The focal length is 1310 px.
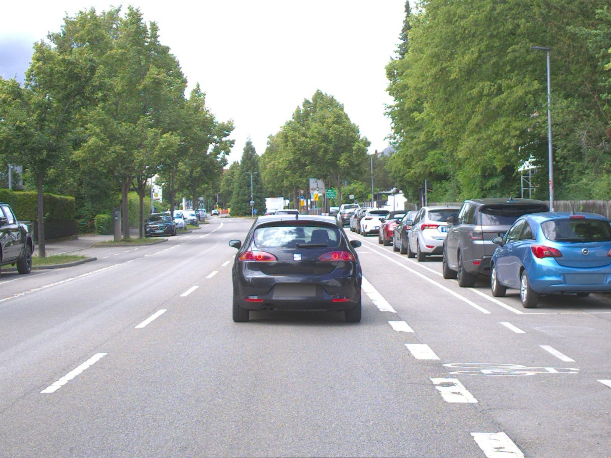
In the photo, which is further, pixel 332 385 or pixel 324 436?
pixel 332 385

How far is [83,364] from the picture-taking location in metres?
12.8

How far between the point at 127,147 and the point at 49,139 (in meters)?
19.2

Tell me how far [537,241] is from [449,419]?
11280 mm

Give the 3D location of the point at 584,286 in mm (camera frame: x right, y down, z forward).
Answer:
(4198, 856, 19647)

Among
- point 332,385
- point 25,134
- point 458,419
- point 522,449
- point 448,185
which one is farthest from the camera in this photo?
point 448,185

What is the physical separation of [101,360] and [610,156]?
27.1 metres

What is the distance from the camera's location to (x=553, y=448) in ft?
27.6

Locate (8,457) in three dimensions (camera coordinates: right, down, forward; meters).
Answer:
(-1.82, 1.39, 8.07)

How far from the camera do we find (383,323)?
57.5 feet

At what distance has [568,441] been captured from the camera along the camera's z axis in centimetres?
871

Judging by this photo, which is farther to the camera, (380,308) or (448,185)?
(448,185)

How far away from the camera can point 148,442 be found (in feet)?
28.2

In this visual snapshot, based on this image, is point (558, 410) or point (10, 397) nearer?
point (558, 410)

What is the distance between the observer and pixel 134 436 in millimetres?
8853

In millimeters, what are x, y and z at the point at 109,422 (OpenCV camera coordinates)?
(-1393, 1373, 9340)

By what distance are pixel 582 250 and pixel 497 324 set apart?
9.24 ft

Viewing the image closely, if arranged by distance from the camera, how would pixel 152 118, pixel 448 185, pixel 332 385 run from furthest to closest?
pixel 448 185 → pixel 152 118 → pixel 332 385

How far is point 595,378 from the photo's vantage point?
12.0 metres

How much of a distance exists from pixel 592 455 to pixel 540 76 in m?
34.7

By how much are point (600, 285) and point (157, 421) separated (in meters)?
11.6

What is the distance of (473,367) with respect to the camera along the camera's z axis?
1281 centimetres

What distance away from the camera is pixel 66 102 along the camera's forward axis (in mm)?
41286
